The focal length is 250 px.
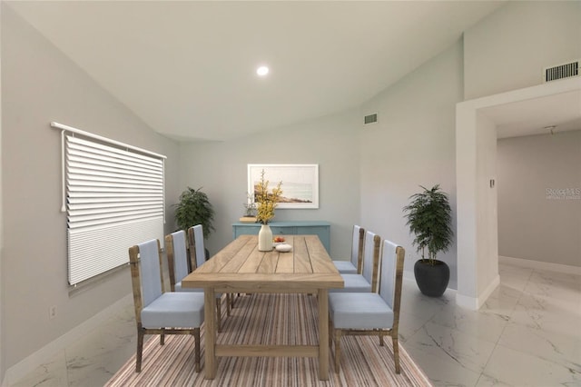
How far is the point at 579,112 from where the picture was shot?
10.5 ft

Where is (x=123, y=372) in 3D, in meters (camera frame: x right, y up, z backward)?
(-1.32, -1.42, -2.01)

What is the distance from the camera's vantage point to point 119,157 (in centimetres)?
319

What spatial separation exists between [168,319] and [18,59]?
235 centimetres

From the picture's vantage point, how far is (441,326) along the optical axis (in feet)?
8.93

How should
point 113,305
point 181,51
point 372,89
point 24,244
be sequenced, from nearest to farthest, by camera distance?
1. point 24,244
2. point 181,51
3. point 113,305
4. point 372,89

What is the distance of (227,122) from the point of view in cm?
429

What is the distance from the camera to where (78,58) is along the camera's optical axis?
8.00 feet

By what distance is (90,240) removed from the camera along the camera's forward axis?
2.70 meters

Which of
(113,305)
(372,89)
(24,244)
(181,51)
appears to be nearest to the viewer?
(24,244)

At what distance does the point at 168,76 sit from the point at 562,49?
4.31m

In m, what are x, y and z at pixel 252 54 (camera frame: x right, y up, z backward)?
(-0.42, 1.54, -2.81)

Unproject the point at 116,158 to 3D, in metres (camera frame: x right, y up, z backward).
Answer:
(-2.16, 0.43, -3.14)

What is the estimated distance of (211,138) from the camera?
15.8 feet

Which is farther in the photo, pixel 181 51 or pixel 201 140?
pixel 201 140

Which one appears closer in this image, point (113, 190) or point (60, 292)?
point (60, 292)

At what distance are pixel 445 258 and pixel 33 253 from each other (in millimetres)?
4741

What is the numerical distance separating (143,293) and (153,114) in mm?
2590

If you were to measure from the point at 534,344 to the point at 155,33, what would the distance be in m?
4.52

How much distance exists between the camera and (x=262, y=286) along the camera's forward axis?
182 centimetres

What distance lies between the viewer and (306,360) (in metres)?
2.11

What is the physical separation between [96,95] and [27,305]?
2123 millimetres

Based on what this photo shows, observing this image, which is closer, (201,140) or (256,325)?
(256,325)
